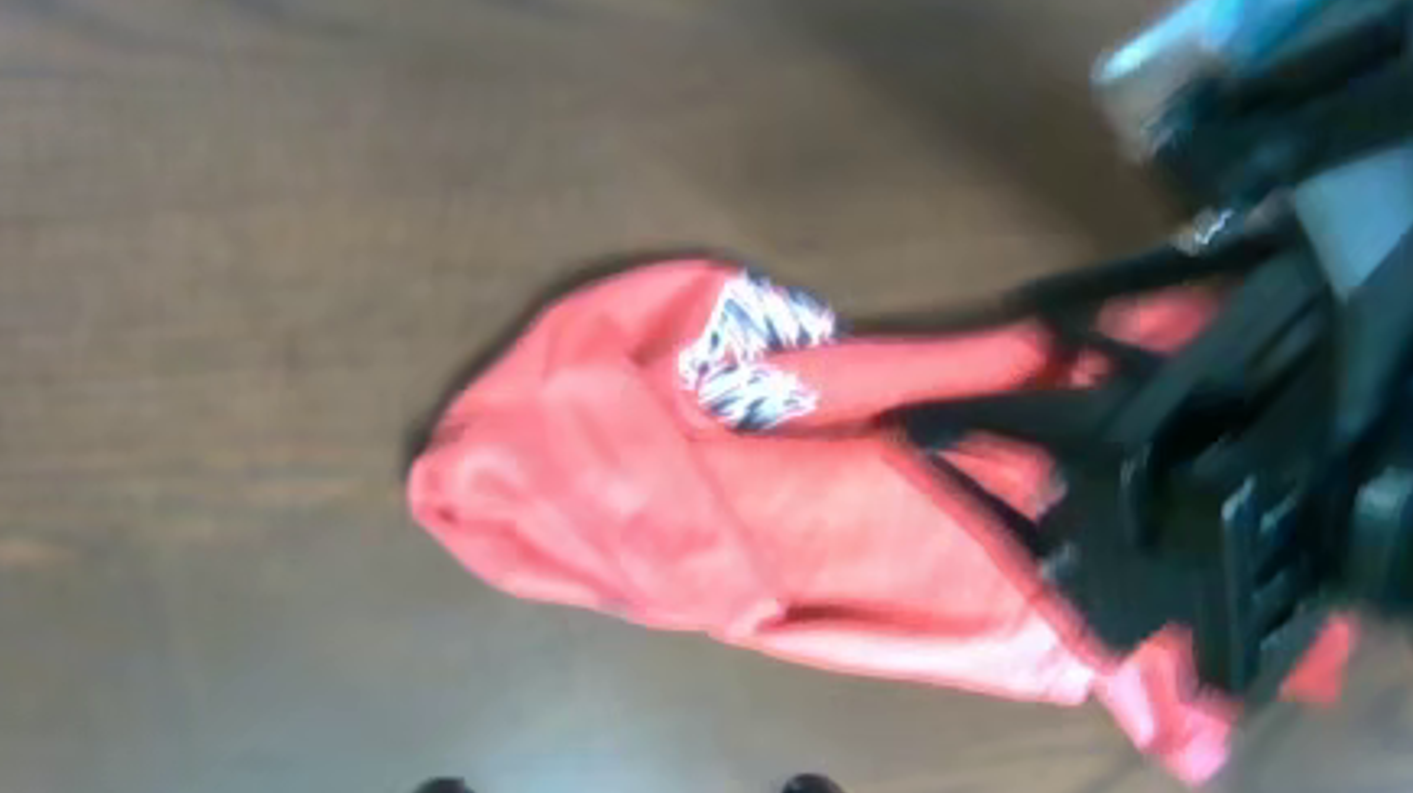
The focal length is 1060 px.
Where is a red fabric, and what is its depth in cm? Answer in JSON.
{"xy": [784, 537], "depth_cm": 48.9}
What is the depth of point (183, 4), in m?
0.476
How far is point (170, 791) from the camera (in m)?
0.434
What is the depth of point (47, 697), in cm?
42.9
